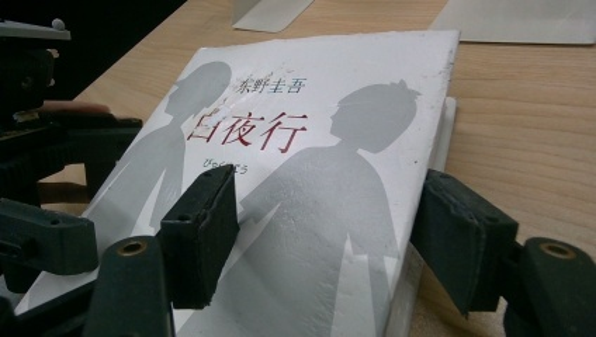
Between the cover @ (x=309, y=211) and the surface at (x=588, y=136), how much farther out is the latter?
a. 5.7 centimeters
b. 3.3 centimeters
b
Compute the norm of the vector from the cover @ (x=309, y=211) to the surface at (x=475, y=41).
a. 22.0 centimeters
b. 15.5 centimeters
b
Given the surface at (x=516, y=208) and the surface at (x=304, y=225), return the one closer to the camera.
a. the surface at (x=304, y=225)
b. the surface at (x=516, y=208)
a
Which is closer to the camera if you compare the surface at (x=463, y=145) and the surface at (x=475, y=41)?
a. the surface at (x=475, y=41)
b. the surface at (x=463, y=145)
b
